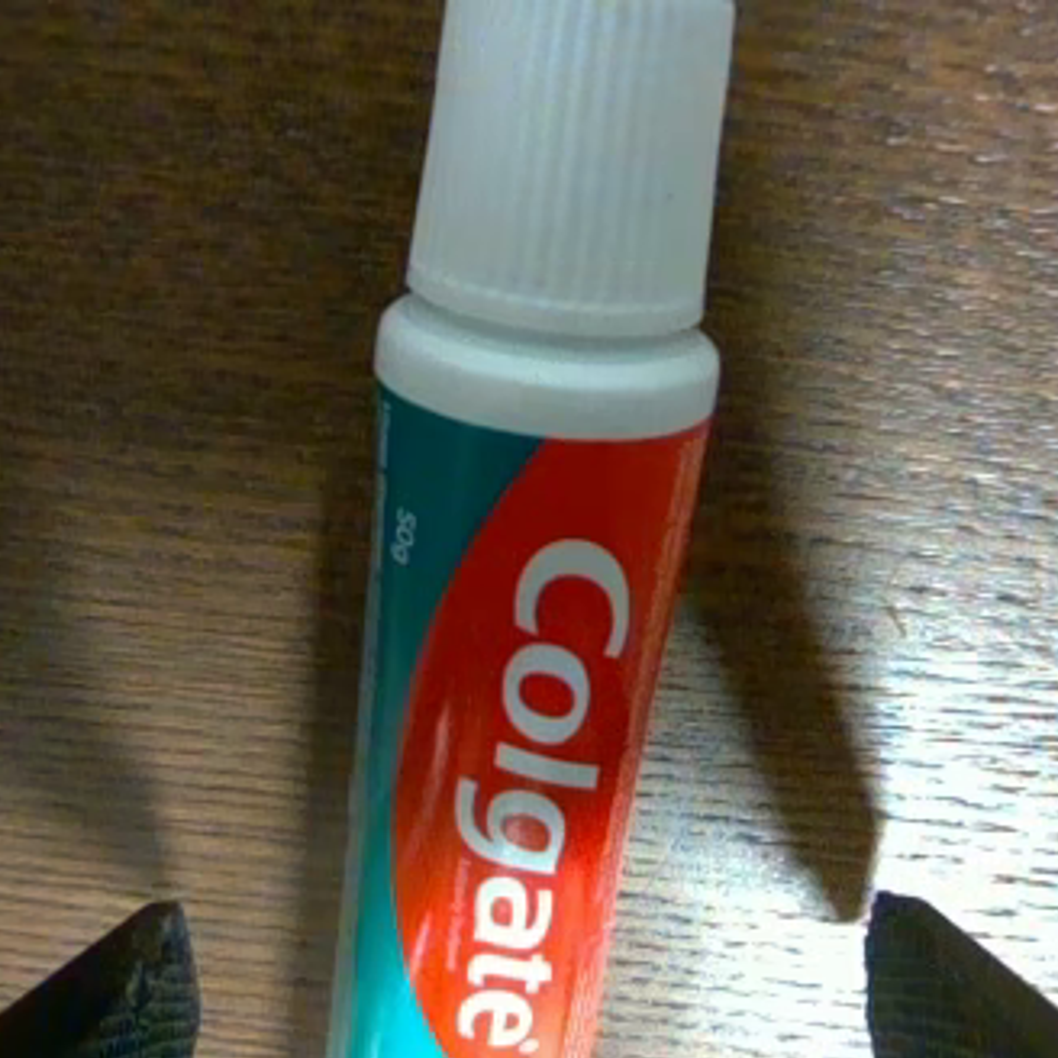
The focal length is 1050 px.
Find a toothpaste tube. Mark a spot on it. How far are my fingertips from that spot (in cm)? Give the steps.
Where the fingertips would meet: at (501, 961), depth ≈ 9.5 cm
Toothpaste tube: at (546, 353), depth ≈ 6.0 cm
Forward = object depth - fingertip depth = 6.0 - 9.5 = -3.5 cm
Right of the fingertips ≈ 0.3 cm
Down from the fingertips ≈ -4.8 cm
Total distance = √(forward² + right² + down²) = √((-3.5)² + 0.3² + (-4.8)²) = 5.9 cm
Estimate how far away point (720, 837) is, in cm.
9.8
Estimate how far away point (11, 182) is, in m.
0.074
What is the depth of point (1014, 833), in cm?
9.6
